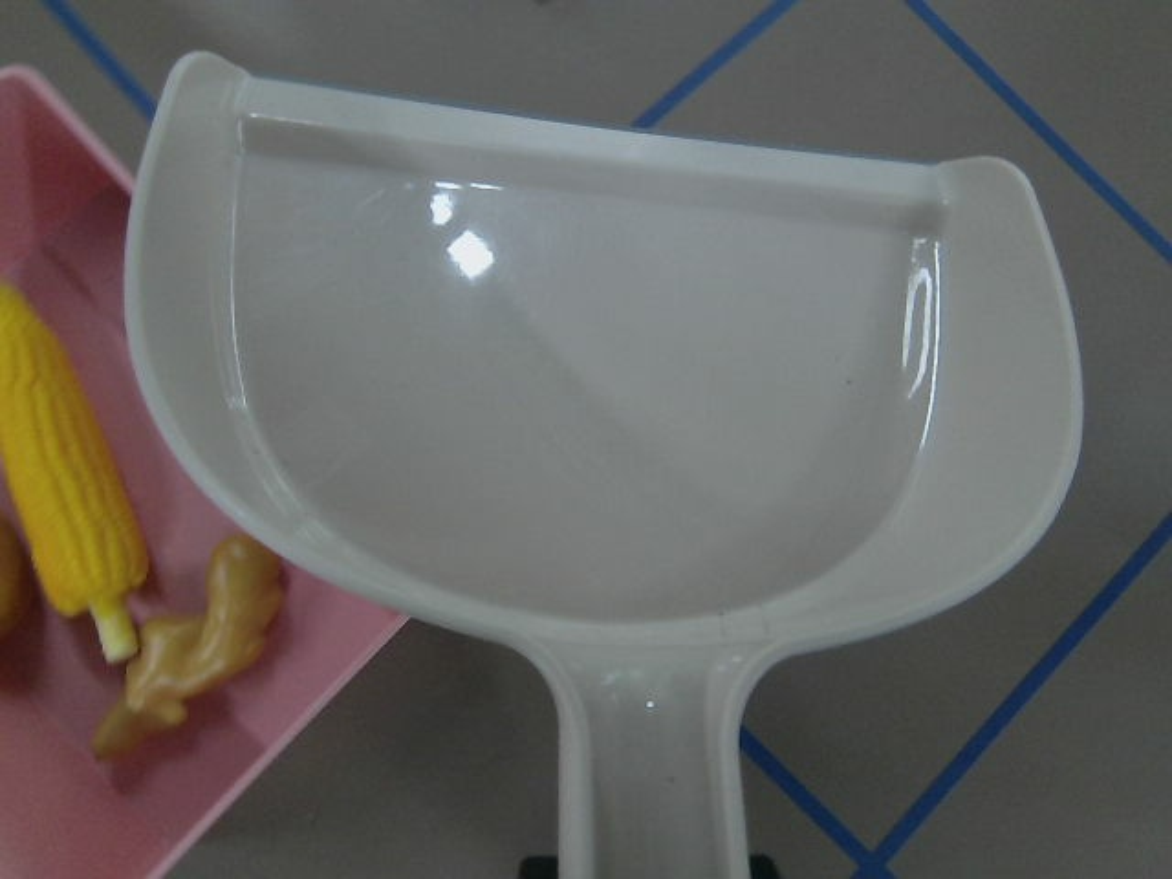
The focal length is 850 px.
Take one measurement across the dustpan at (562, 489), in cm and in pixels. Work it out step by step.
Actual span ≈ 17.4 cm
Edges: (166, 437), (1025, 550)
Apparent span = √((1025 − 166)² + (550 − 437)²) = 866 px
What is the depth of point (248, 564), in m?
0.415
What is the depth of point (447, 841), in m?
0.444
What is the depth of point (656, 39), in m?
0.502
